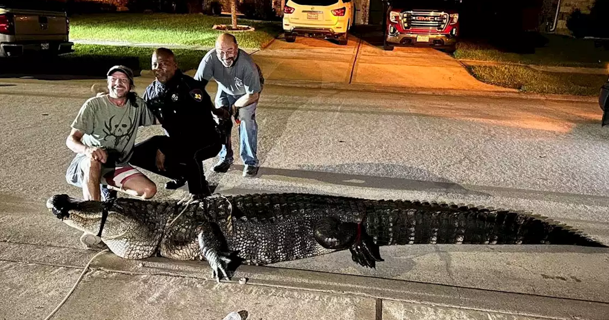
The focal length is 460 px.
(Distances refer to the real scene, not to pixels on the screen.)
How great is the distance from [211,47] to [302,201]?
1187 cm

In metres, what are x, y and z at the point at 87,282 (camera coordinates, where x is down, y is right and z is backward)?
(0.85, -1.51, -3.29)

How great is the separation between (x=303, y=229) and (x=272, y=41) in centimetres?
1384

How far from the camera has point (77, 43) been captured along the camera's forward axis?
14975 mm

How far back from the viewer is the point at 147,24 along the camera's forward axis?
64.9 feet

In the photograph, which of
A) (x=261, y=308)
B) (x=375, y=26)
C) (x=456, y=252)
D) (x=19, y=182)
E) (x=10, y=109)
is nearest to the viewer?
(x=261, y=308)

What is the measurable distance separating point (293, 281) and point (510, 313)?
148cm

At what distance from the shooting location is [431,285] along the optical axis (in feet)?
10.9

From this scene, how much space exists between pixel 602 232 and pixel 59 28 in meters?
12.3

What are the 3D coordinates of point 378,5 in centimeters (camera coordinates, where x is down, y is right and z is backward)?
(-781, 372, -2329)

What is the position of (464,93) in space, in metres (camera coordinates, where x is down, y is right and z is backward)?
(-1.49, 3.60, -10.35)

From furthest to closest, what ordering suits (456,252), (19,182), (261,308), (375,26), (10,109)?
1. (375,26)
2. (10,109)
3. (19,182)
4. (456,252)
5. (261,308)

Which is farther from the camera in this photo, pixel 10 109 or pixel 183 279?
pixel 10 109

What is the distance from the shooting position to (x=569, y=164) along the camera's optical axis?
597cm

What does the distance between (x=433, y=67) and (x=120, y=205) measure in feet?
36.2

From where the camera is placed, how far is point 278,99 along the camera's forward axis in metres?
9.20

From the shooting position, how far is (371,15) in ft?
76.9

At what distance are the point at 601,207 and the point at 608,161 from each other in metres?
1.80

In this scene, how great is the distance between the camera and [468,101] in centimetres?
970

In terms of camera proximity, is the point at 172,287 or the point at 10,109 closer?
the point at 172,287

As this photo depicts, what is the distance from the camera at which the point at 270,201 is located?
363 cm

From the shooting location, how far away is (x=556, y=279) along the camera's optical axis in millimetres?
3456

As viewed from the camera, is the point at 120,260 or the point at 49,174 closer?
the point at 120,260
